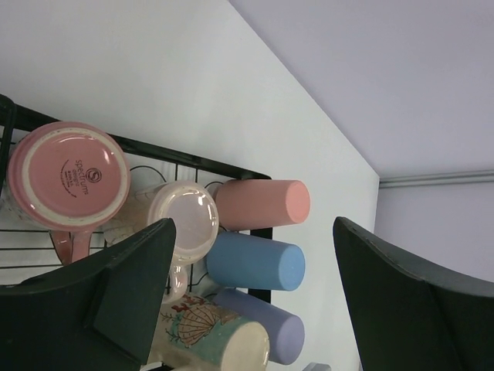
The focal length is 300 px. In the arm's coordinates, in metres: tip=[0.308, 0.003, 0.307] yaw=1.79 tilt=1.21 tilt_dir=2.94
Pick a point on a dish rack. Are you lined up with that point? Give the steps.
Dish rack: at (28, 255)
Going straight down, the gripper lands at: (71, 229)
Gap right in the image ≈ -0.043 m
Gap up in the image ≈ -0.025 m
Image right, in the arm's axes = (cos(yaw), sin(yaw)) = (cos(1.79), sin(1.79)) = (-0.217, 0.976)
Image up, in the arm's axes = (-sin(yaw), cos(yaw)) = (-0.976, -0.217)
Move = gap right × image right + gap up × image up = -0.043 × (-0.217, 0.976) + (-0.025) × (-0.976, -0.217) = (0.034, -0.037) m
Goal = tip + move = (0.308, 0.003) + (0.034, -0.037) = (0.342, -0.034) m
Length of the move = √(0.034² + (-0.037)²) = 0.050 m
Lined up (within 0.02 m)? 0.050 ≥ 0.02, so no
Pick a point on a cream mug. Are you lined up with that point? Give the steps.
Cream mug: at (182, 201)
Going straight down, the gripper lands at: (71, 229)
Gap right in the image ≈ 0.056 m
Gap up in the image ≈ 0.027 m
Image right, in the arm's axes = (cos(yaw), sin(yaw)) = (cos(1.79), sin(1.79)) = (-0.217, 0.976)
Image up, in the arm's axes = (-sin(yaw), cos(yaw)) = (-0.976, -0.217)
Move = gap right × image right + gap up × image up = 0.056 × (-0.217, 0.976) + 0.027 × (-0.976, -0.217) = (-0.039, 0.049) m
Goal = tip + move = (0.308, 0.003) + (-0.039, 0.049) = (0.269, 0.052) m
Length of the move = √((-0.039)² + 0.049²) = 0.063 m
Lined up (within 0.02 m)? 0.063 ≥ 0.02, so no
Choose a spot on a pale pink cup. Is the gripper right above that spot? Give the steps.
Pale pink cup: at (251, 204)
Going straight down, the gripper lands at: (71, 229)
Gap right in the image ≈ 0.203 m
Gap up in the image ≈ 0.038 m
Image right, in the arm's axes = (cos(yaw), sin(yaw)) = (cos(1.79), sin(1.79)) = (-0.217, 0.976)
Image up, in the arm's axes = (-sin(yaw), cos(yaw)) = (-0.976, -0.217)
Move = gap right × image right + gap up × image up = 0.203 × (-0.217, 0.976) + 0.038 × (-0.976, -0.217) = (-0.081, 0.190) m
Goal = tip + move = (0.308, 0.003) + (-0.081, 0.190) = (0.227, 0.193) m
Length of the move = √((-0.081)² + 0.190²) = 0.207 m
Lined up (within 0.02 m)? 0.207 ≥ 0.02, so no
